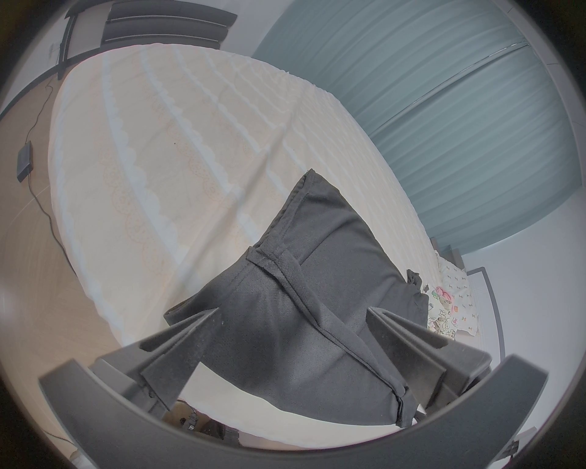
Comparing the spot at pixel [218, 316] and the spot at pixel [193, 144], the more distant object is the spot at pixel [193, 144].
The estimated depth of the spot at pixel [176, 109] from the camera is 14 centimeters.
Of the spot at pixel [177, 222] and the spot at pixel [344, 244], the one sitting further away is the spot at pixel [344, 244].
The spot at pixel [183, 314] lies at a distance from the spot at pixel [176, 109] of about 23 centimeters.
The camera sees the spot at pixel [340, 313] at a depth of 19 centimeters.
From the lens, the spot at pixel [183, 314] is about 9 centimeters away.
